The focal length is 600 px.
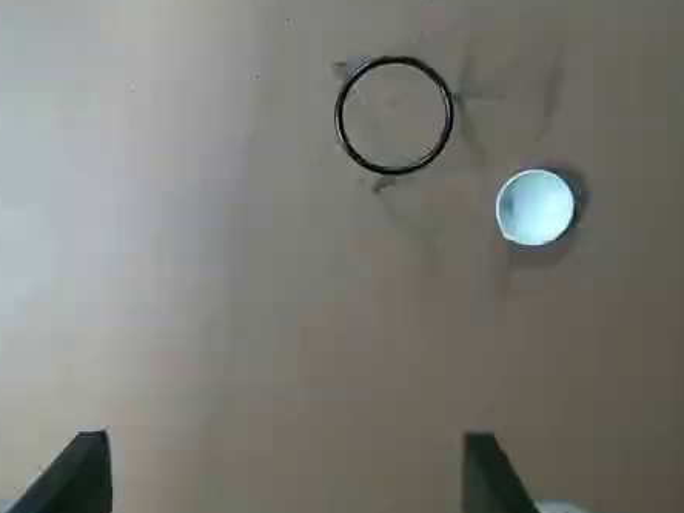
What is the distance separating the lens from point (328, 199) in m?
0.546

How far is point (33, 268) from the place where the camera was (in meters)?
0.569

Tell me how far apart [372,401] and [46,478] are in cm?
49.2

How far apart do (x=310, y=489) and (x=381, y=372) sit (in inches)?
5.72

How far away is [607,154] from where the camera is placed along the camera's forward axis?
0.530m

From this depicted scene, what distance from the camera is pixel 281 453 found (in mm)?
604

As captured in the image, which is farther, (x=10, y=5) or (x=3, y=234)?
(x=3, y=234)

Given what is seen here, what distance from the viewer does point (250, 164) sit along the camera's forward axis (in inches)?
21.31

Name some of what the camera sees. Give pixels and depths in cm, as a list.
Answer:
- tripod (395,117): 52.8 cm
- crucible (535,204): 53.4 cm

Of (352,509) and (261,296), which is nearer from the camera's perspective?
(261,296)

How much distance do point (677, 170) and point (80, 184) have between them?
0.542 m

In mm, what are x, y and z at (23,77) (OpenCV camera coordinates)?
(-292, -164, 529)

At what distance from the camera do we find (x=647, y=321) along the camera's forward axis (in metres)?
0.562

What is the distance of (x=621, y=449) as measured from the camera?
0.591m

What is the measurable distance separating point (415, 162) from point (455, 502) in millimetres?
343

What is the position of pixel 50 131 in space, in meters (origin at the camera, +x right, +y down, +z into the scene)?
(-0.271, -0.116, 0.539)

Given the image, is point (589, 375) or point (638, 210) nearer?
point (638, 210)

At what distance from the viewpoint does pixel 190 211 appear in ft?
1.813
